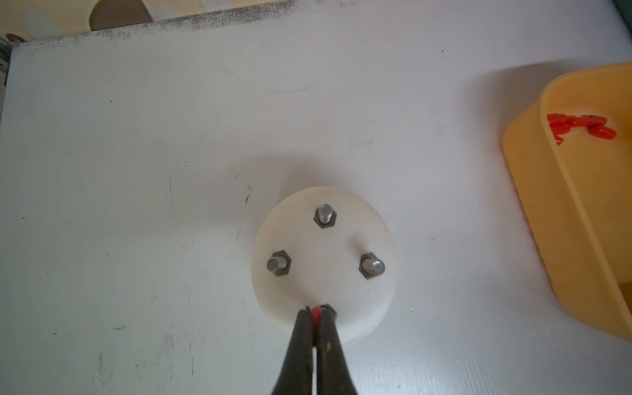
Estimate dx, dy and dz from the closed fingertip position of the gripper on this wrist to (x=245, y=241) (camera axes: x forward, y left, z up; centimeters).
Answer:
(15.5, 8.0, 0.3)

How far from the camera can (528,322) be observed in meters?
0.23

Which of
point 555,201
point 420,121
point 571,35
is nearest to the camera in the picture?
point 555,201

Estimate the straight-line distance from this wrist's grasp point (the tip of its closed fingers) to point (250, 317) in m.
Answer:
0.17

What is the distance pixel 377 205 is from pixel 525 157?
0.16m

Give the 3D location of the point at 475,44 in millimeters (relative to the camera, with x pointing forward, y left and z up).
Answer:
(302, -220, 196)

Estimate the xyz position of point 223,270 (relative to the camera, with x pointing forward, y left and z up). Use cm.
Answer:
(24.4, 10.2, -7.6)

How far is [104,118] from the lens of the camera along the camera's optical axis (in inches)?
11.39

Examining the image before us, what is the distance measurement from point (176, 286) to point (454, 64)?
0.43 meters

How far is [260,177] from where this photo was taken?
10.50 inches

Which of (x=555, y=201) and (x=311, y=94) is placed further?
(x=311, y=94)

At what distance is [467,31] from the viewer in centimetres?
30.7

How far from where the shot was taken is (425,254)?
0.24m

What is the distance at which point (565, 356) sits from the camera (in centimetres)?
22.1

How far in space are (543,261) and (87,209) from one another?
52.5 centimetres

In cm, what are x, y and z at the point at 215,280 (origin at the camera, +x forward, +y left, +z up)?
(24.2, 11.0, -8.7)

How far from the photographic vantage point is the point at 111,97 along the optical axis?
296 millimetres

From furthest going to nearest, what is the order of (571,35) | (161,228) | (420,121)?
1. (571,35)
2. (420,121)
3. (161,228)

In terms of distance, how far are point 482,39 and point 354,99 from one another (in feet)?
0.66

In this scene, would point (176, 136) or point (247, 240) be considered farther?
point (176, 136)

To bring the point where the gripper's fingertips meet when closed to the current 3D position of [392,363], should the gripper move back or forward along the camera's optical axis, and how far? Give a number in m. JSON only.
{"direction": "forward", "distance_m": 0.127}

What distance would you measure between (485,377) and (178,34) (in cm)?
54.1

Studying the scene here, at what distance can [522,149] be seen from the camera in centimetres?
23.6

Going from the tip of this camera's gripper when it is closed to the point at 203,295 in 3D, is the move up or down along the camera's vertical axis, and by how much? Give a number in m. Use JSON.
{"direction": "down", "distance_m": 0.050}

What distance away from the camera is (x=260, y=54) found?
0.31m

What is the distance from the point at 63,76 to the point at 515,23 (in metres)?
0.64

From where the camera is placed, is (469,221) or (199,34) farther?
(199,34)
